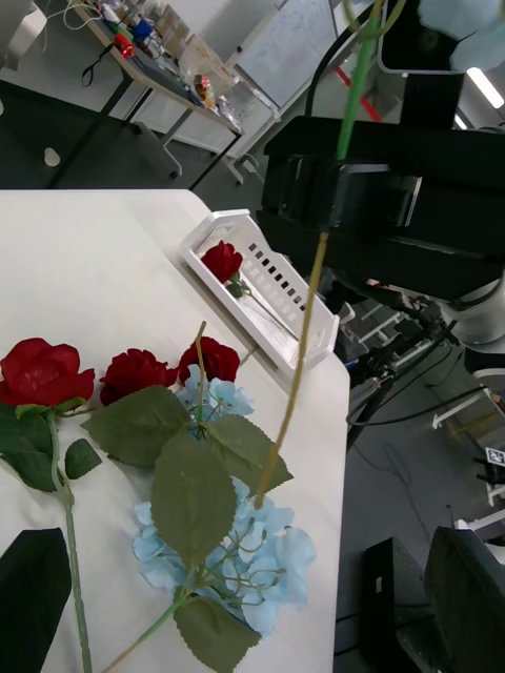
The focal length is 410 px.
[request] How far away from the viewer does the point at (x=132, y=186) sit?
[reply] The point at (x=132, y=186) sits about 2.70 metres away.
[request] What's the depth of the point at (x=273, y=89) in this frame?
[reply] Its depth is about 4.12 metres.
[request] Give the depth of the point at (x=318, y=637) relative to the camera.
[reply] It's about 0.49 metres away.
[request] Next, the distance between the point at (x=132, y=186) and the point at (x=273, y=89).
[reply] It comes to 2.29 metres.
[request] Check whether the point at (x=117, y=384) lies at a greater depth than the point at (x=324, y=180). Write 1 for yes and 0 for no.
[reply] 1
[request] Guess how far the point at (x=156, y=43) is from the lens.
[reply] It's 2.26 metres away.
[request] Depth estimate for the point at (x=102, y=186), please.
[reply] The point at (x=102, y=186) sits about 2.40 metres away.
